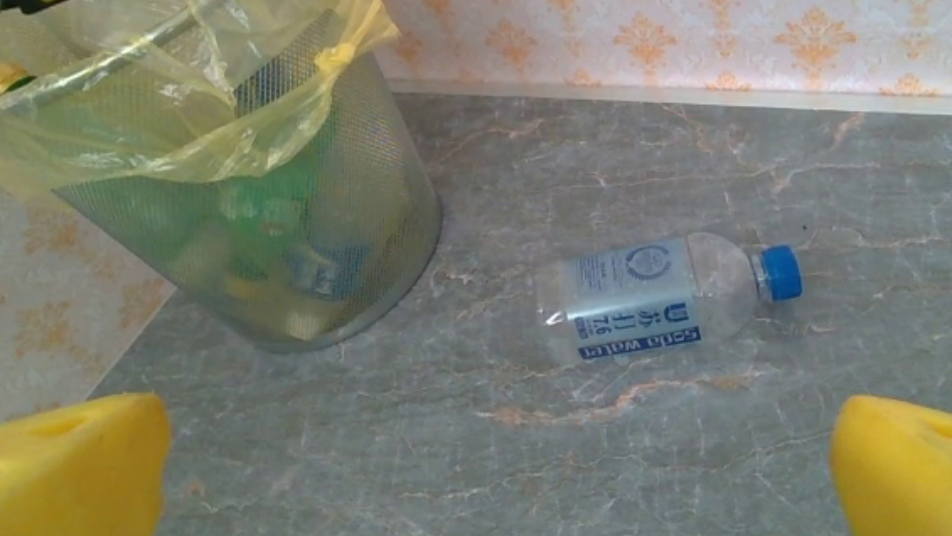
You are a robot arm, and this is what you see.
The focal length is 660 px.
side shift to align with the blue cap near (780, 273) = 0.167 metres right
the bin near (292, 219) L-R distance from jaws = 0.140 metres left
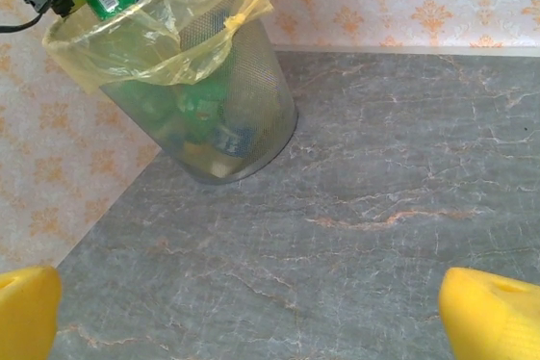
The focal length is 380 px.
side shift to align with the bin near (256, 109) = 0.008 metres right
